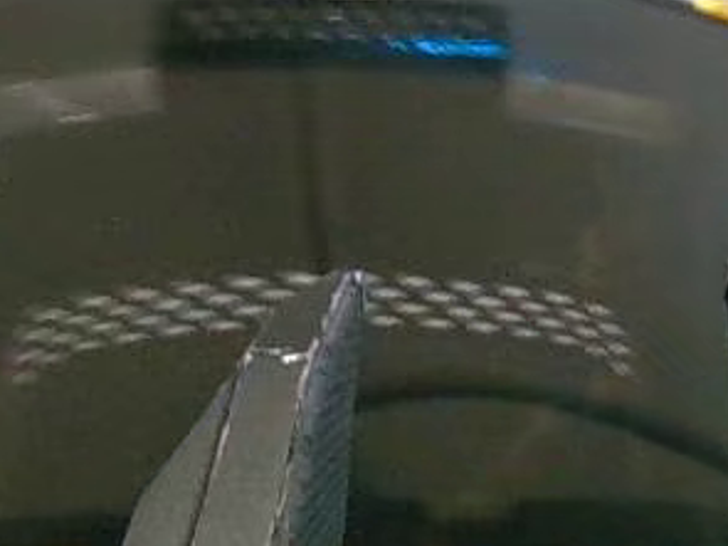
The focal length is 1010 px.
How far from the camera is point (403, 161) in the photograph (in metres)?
0.46

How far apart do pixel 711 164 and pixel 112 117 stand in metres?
0.28

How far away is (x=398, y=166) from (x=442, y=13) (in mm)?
73

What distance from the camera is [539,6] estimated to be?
44.9 centimetres

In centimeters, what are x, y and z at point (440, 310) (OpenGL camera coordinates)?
(3.6, -1.7, -47.0)

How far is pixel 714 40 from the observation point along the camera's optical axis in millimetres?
458

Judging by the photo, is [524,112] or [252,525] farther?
[524,112]

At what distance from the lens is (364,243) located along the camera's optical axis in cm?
46.2

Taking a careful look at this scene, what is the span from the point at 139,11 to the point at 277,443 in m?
0.39

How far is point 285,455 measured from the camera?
0.08 m

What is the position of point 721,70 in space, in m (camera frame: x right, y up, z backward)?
(0.170, 0.096, -0.461)

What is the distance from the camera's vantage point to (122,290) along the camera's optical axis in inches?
17.97

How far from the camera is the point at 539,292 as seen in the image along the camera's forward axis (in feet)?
1.55

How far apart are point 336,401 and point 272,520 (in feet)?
0.07

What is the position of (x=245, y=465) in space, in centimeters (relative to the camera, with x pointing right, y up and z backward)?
(-0.9, -1.5, -8.1)

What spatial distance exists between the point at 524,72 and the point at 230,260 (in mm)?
160

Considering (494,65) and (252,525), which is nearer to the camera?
(252,525)

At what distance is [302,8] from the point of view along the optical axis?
17.32 inches

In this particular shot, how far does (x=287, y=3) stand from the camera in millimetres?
439

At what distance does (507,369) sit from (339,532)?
0.39 metres
